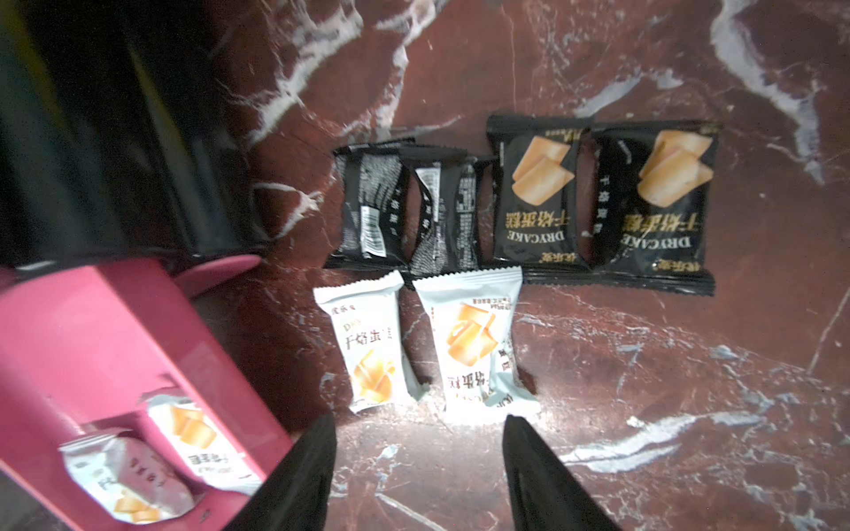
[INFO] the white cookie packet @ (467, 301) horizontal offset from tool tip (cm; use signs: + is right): 2.6
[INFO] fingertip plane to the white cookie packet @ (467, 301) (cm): 7.3
